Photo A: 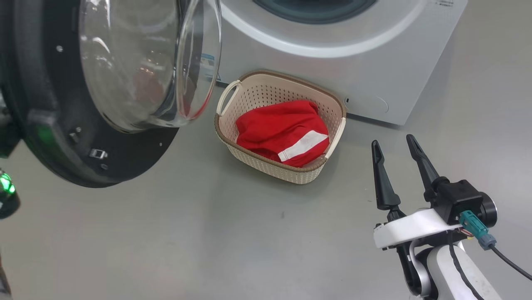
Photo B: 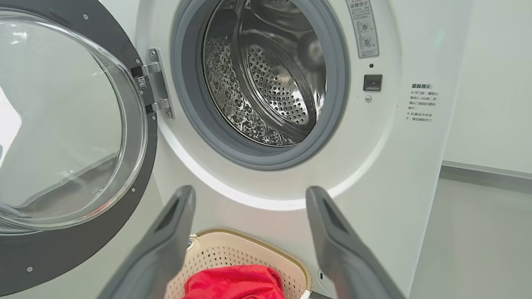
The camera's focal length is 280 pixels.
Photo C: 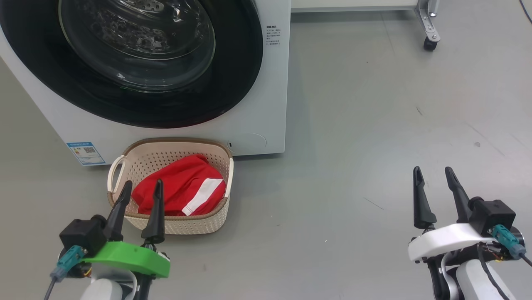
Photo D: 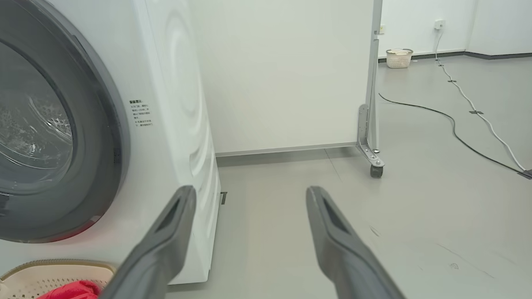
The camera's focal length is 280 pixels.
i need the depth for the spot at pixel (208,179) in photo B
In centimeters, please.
Its depth is about 61.5 cm.

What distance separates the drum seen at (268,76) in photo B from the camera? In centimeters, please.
The drum seen at (268,76) in photo B sits about 52.3 cm away.

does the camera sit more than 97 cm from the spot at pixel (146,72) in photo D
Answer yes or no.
No.

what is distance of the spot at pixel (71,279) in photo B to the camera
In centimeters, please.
The spot at pixel (71,279) in photo B sits about 74.3 cm away.

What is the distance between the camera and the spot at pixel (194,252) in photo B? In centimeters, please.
Somewhere near 63.2 cm.

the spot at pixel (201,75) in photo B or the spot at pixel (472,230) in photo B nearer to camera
The spot at pixel (201,75) in photo B is in front.

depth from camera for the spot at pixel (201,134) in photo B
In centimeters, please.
56.9 cm, roughly.

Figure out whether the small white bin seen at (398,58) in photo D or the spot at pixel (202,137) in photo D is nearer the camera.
The spot at pixel (202,137) in photo D, by the look of it.

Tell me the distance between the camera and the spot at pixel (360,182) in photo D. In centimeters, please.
It's 113.1 cm away.

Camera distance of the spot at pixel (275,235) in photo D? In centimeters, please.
About 87.7 cm from the camera.

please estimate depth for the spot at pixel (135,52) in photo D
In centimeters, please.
Depth: 46.5 cm.

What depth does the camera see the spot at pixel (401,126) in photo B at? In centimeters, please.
Roughly 41.4 cm from the viewpoint.

